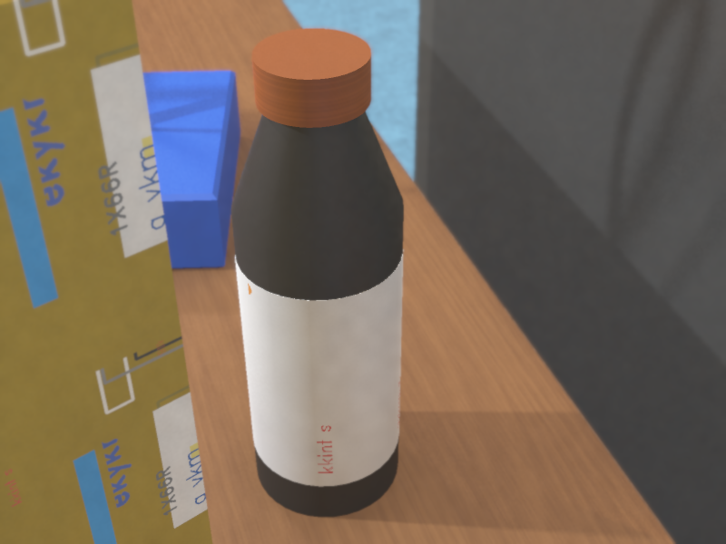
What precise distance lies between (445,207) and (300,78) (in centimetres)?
61.0

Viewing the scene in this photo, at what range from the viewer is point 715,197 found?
1.607 ft

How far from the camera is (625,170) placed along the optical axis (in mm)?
563

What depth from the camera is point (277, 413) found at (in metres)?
0.304

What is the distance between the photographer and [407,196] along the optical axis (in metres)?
0.477

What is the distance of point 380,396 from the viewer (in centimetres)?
30.5

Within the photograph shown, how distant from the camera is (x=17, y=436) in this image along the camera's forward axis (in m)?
0.169

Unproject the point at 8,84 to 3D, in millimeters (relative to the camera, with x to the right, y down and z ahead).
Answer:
(-48, -25, 139)

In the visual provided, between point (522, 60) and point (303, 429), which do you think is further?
point (522, 60)

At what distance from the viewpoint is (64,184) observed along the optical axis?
0.152m

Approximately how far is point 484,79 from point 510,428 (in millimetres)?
412

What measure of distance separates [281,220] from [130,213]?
0.334ft

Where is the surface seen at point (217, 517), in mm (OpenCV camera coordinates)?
(-47, 79, 327)

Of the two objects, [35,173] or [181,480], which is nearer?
[35,173]

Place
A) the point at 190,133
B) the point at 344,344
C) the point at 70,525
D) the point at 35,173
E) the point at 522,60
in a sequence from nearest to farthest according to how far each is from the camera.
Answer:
the point at 35,173, the point at 70,525, the point at 344,344, the point at 190,133, the point at 522,60

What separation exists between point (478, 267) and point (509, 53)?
19.2cm

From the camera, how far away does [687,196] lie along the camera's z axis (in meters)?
0.512
